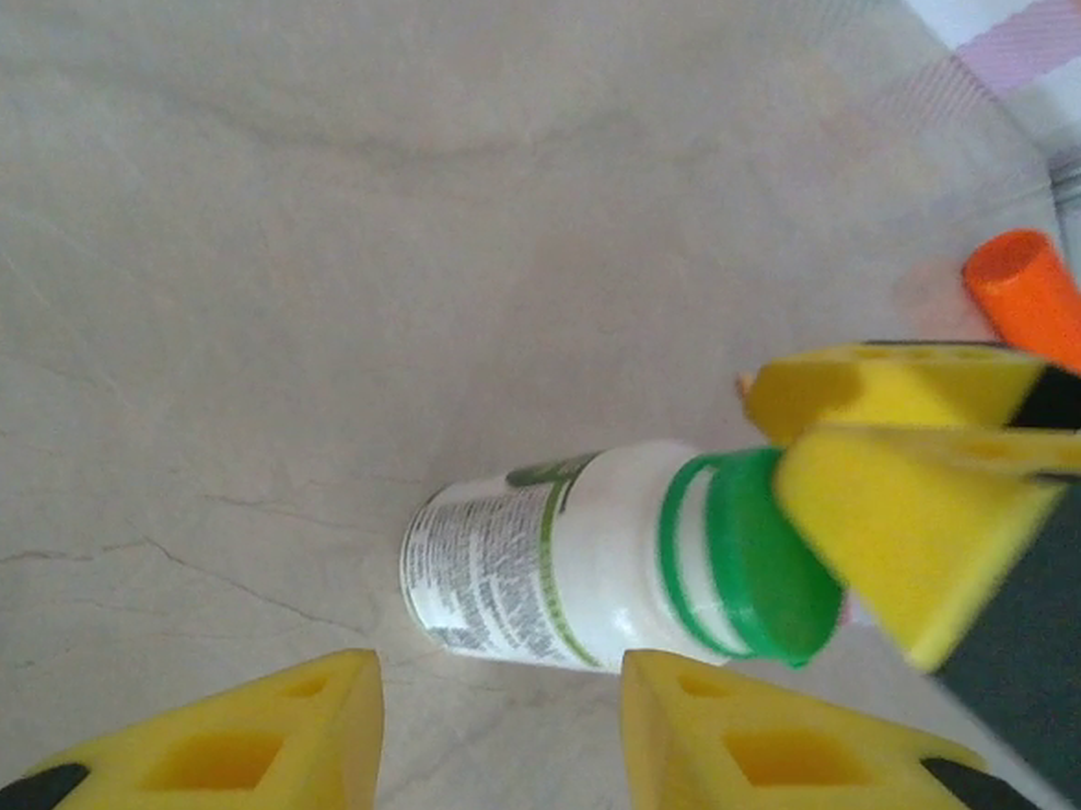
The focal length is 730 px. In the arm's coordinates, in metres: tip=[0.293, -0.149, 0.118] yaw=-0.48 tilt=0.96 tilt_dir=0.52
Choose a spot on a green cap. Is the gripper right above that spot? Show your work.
Green cap: pixel (757, 560)
Where the gripper would land: (230, 667)
Error right in the picture ≈ 0.052 m
Error up in the picture ≈ 0.019 m
Picture right, in the arm's axes = (cos(yaw), sin(yaw)) = (cos(-0.48), sin(-0.48)) = (0.887, -0.462)
Picture up, in the arm's axes = (-sin(yaw), cos(yaw)) = (0.462, 0.887)
Move = error right × picture right + error up × picture up = 0.052 × (0.887, -0.462) + 0.019 × (0.462, 0.887) = (0.055, -0.007) m
Goal = tip + move = (0.293, -0.149) + (0.055, -0.007) = (0.348, -0.156) m
Length of the move = √(0.055² + (-0.007)²) = 0.055 m
Lined up (within 0.02 m)? 0.055 ≥ 0.02, so no
